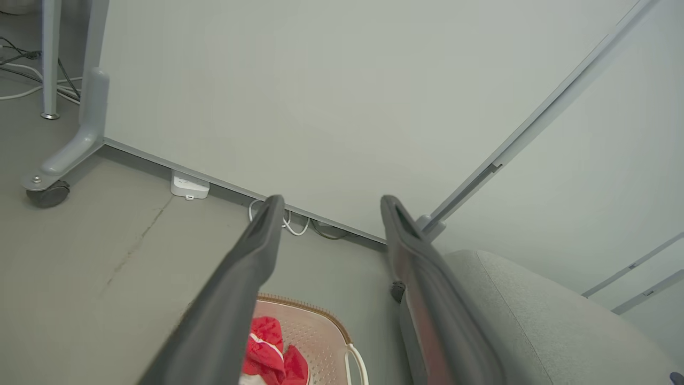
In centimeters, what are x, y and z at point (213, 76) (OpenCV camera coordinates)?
(-27.3, -23.3, 55.9)

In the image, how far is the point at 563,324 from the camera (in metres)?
0.498

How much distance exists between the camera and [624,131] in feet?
2.425

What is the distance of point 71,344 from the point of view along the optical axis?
1.241ft

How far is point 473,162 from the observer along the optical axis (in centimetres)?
76.7

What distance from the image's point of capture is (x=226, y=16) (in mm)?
499

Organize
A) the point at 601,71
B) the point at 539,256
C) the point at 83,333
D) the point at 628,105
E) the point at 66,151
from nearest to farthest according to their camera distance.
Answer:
the point at 83,333 < the point at 66,151 < the point at 601,71 < the point at 628,105 < the point at 539,256

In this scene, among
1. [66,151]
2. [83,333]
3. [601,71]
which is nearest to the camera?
[83,333]

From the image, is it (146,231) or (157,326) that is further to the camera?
(146,231)

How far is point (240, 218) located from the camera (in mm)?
755

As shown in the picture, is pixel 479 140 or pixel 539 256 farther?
pixel 539 256

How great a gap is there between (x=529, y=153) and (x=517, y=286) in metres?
0.420

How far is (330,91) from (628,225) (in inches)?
52.48

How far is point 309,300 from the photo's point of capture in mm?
676

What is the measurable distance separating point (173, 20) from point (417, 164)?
65.6 centimetres

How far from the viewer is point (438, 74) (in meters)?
0.605

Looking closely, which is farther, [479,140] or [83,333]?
[479,140]

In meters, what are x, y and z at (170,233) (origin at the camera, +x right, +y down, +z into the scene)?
(-0.399, 0.116, 0.609)

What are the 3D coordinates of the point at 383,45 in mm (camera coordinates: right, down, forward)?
(92, -297, 558)

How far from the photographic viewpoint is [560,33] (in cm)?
57.3

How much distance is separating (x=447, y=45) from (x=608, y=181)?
0.799 metres

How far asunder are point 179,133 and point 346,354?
604mm

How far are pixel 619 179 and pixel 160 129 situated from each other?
141.9cm
